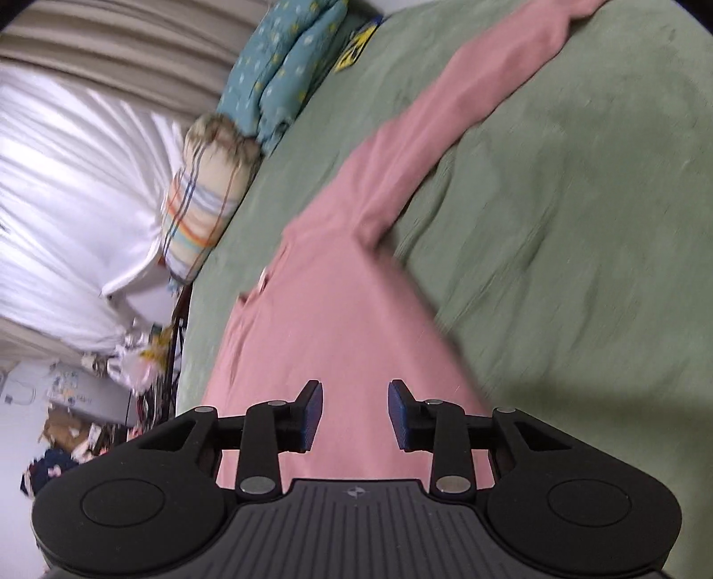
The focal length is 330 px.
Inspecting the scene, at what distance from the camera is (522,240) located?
208 millimetres

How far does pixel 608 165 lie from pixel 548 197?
54 mm

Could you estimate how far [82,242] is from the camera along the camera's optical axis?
1.60 metres

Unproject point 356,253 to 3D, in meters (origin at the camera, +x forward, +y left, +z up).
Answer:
(0.356, 0.001, 0.061)

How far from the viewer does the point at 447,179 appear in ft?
0.96

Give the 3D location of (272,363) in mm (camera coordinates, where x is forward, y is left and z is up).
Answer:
(441, 114, -72)

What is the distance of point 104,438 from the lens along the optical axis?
2.03 meters

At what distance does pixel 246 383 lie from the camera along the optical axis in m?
0.50

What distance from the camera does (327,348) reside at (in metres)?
0.35

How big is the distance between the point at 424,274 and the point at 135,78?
1.74 m

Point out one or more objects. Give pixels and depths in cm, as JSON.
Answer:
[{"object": "striped pillow", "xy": [200, 214], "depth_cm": 122.0}, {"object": "bed", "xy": [579, 223], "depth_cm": 17.4}, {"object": "garment", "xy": [339, 311], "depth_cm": 34.9}]

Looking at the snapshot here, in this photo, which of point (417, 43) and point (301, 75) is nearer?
point (417, 43)

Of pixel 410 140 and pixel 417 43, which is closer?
pixel 410 140

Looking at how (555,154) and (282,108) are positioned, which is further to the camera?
(282,108)

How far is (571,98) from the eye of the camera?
0.20 meters

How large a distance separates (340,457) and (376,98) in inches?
22.47

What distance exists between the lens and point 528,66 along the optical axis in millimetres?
237

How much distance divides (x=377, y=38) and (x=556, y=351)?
92.5 centimetres
